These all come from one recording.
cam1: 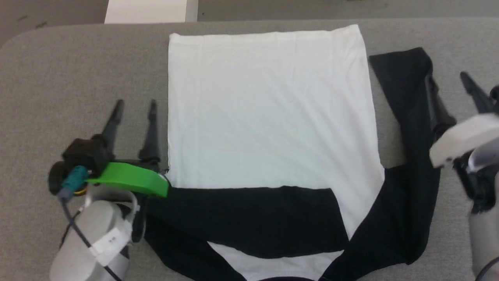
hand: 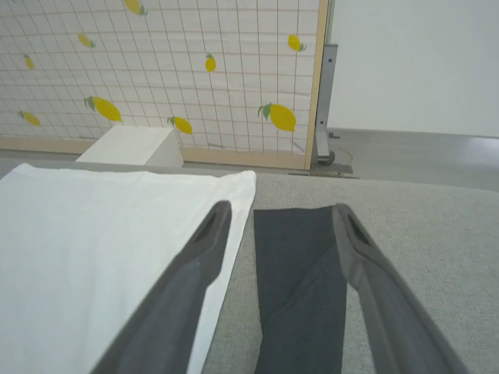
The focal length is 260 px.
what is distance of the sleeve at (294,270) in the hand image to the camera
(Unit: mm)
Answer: Around 236 millimetres.
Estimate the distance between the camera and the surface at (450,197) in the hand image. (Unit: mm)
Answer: The depth is 308 millimetres.
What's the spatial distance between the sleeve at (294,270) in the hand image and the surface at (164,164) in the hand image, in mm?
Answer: About 732 millimetres.
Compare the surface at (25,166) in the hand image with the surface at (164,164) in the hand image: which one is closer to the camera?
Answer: The surface at (25,166) in the hand image is nearer the lens.
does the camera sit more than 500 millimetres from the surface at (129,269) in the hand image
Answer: no
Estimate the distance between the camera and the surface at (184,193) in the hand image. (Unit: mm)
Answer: That's 332 millimetres.
